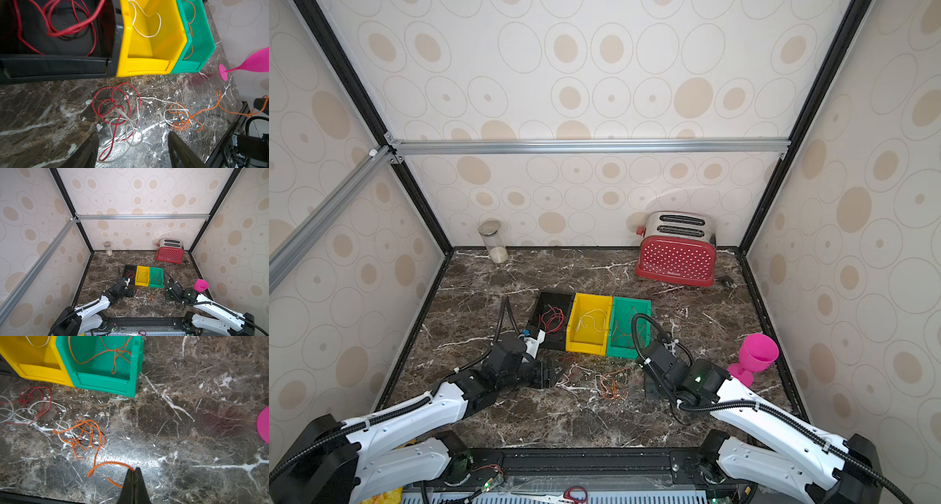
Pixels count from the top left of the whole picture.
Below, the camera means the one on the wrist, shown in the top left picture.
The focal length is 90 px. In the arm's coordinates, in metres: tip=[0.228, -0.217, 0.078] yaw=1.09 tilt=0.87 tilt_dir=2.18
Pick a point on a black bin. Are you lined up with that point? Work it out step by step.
Black bin: at (58, 64)
Going straight down, the gripper lands at: (112, 127)
Offset right in the image ≈ -0.076 m
Offset up in the image ≈ 0.068 m
Image right, in the arm's axes = (cos(yaw), sin(yaw)) = (cos(1.09), sin(1.09)) = (0.462, 0.887)
Image up, in the arm's axes = (-sin(yaw), cos(yaw)) = (-0.887, 0.462)
Move = offset right × image right + offset up × image up = -0.076 × (0.462, 0.887) + 0.068 × (-0.887, 0.462) = (-0.095, -0.036) m
Goal = tip + move = (0.228, -0.217) + (-0.095, -0.036) = (0.133, -0.253) m
Distance to move = √((-0.095)² + (-0.036)²) = 0.102 m
Lined up (within 0.02 m)? 0.102 ≥ 0.02, so no
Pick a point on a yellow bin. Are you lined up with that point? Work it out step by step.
Yellow bin: at (145, 68)
Going straight down, the gripper lands at: (112, 127)
Offset right in the image ≈ 0.039 m
Offset up in the image ≈ 0.090 m
Image right, in the arm's axes = (cos(yaw), sin(yaw)) = (cos(1.09), sin(1.09)) = (0.462, 0.887)
Image up, in the arm's axes = (-sin(yaw), cos(yaw)) = (-0.887, 0.462)
Move = offset right × image right + offset up × image up = 0.039 × (0.462, 0.887) + 0.090 × (-0.887, 0.462) = (-0.062, 0.076) m
Goal = tip + move = (0.228, -0.217) + (-0.062, 0.076) = (0.166, -0.141) m
Distance to move = √((-0.062)² + 0.076²) = 0.098 m
Lined up (within 0.02 m)? 0.098 ≥ 0.02, so no
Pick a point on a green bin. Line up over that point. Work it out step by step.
Green bin: at (189, 68)
Going straight down, the gripper lands at: (112, 127)
Offset right in the image ≈ 0.170 m
Offset up in the image ≈ 0.118 m
Image right, in the arm's axes = (cos(yaw), sin(yaw)) = (cos(1.09), sin(1.09)) = (0.462, 0.887)
Image up, in the arm's axes = (-sin(yaw), cos(yaw)) = (-0.887, 0.462)
Move = offset right × image right + offset up × image up = 0.170 × (0.462, 0.887) + 0.118 × (-0.887, 0.462) = (-0.026, 0.205) m
Goal = tip + move = (0.228, -0.217) + (-0.026, 0.205) = (0.202, -0.012) m
Distance to move = √((-0.026)² + 0.205²) = 0.207 m
Lined up before the move (within 0.02 m)? 0.207 ≥ 0.02, so no
